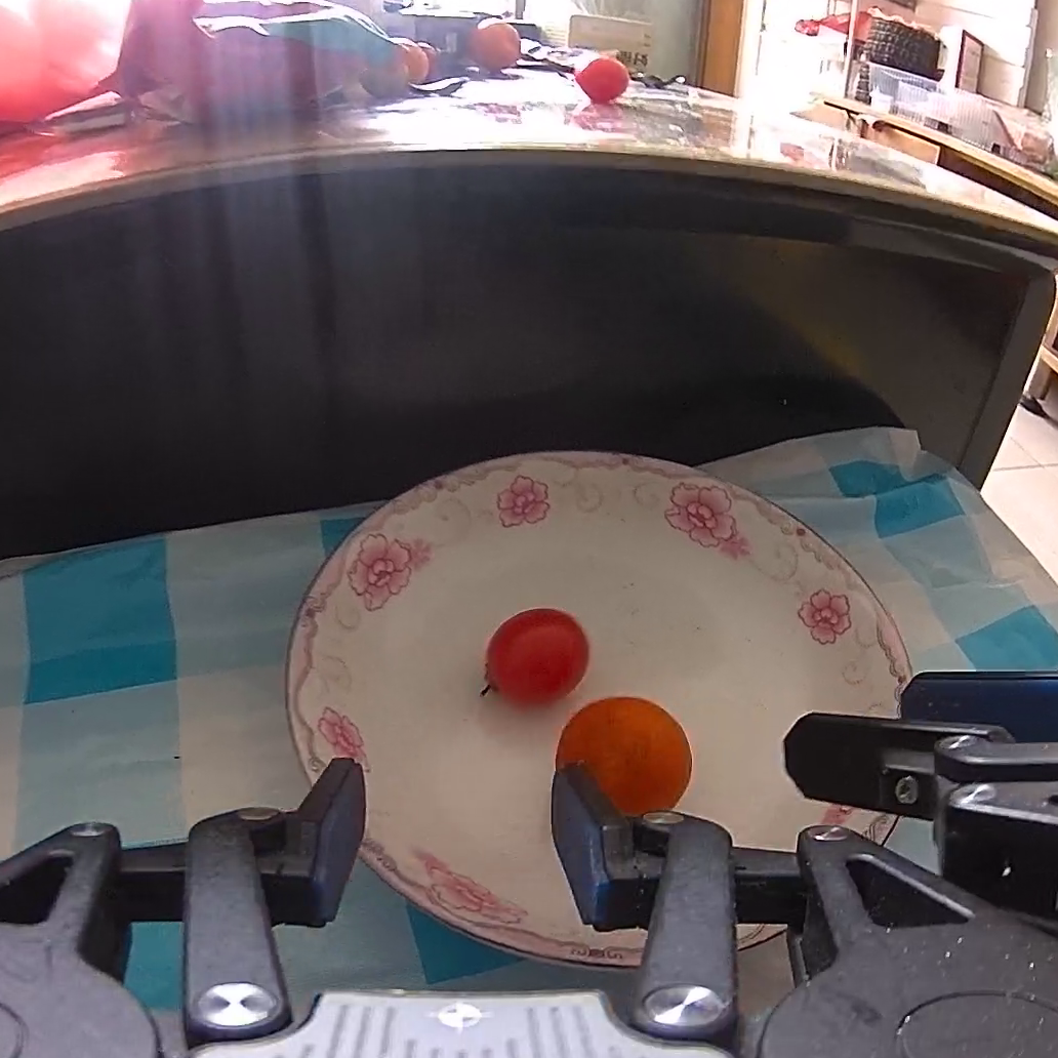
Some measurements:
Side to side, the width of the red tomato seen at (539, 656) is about 3.0 centimeters.
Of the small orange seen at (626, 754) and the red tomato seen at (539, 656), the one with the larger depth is the red tomato.
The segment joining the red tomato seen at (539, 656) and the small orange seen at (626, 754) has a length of 4.6 centimeters.
